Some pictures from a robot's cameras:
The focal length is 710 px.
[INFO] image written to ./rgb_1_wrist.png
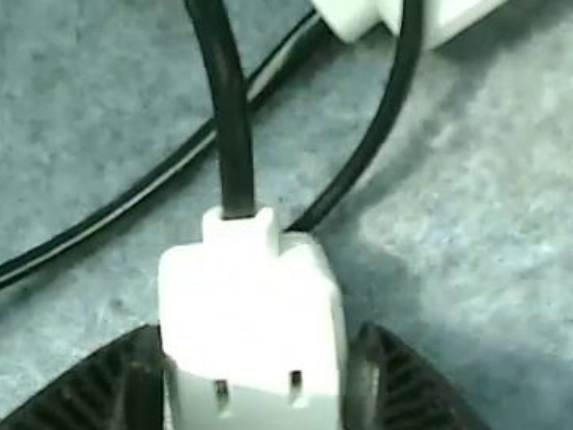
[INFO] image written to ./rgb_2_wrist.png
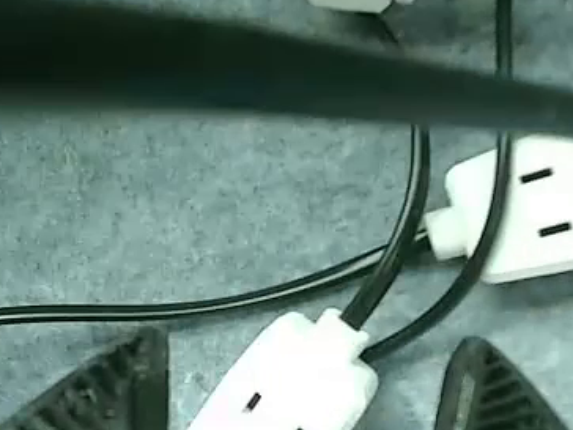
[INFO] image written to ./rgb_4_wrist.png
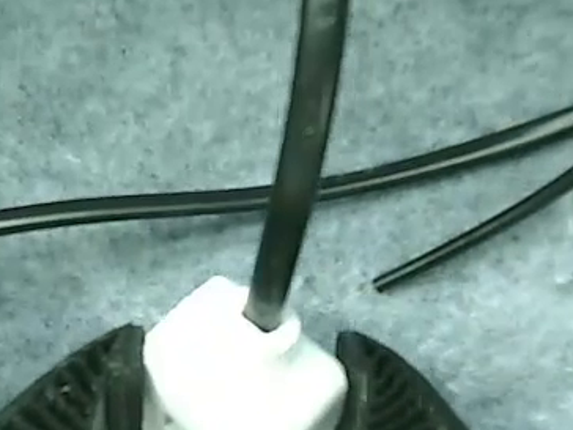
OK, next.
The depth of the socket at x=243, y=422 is 107 mm.
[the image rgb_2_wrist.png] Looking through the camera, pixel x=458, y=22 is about 178 mm away.
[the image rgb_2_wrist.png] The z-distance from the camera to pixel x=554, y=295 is 166 mm.
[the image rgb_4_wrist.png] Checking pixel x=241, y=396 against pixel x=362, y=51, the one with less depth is pixel x=241, y=396.
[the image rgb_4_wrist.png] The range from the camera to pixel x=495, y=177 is 132 mm.
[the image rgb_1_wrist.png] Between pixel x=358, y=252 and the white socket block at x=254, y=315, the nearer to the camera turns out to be the white socket block at x=254, y=315.
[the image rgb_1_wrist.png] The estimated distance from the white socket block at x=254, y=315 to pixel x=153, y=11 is 59 mm.
